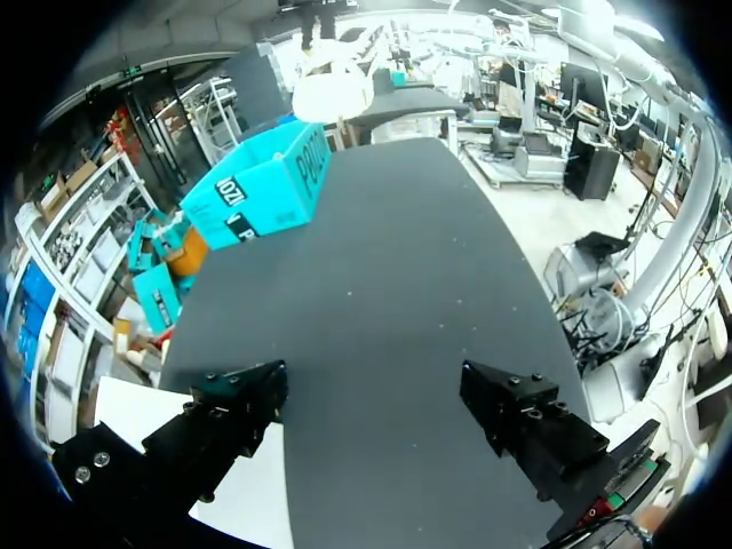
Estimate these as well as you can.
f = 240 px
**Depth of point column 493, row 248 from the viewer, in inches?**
13.9 in.

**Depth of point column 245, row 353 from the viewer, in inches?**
12.5 in.

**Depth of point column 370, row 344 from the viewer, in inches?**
11.6 in.

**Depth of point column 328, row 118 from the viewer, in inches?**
8.9 in.

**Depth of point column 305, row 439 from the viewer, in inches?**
9.0 in.

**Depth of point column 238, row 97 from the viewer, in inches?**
43.3 in.

